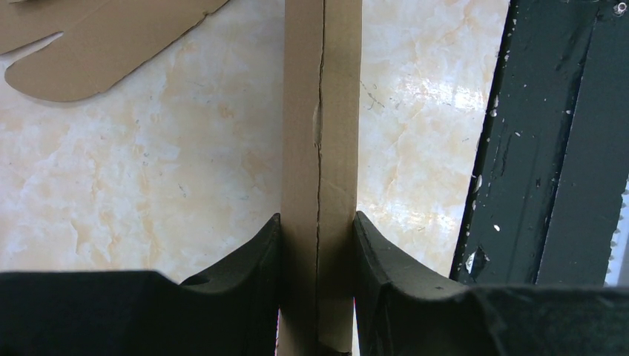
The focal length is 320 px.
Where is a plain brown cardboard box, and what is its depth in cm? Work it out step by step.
Location: (324, 21)
Edge pixels: (282, 177), (356, 178)
Span in the image = √((356 - 282)² + (178 - 177)²) = 74 px
Actual span ≈ 2.9 cm
Distance from the camera = focal length · actual span / span in the image = 320 · 2.9 / 74 = 12.5 cm
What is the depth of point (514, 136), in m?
0.259
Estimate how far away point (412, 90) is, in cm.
26.0
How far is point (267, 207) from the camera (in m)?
0.261
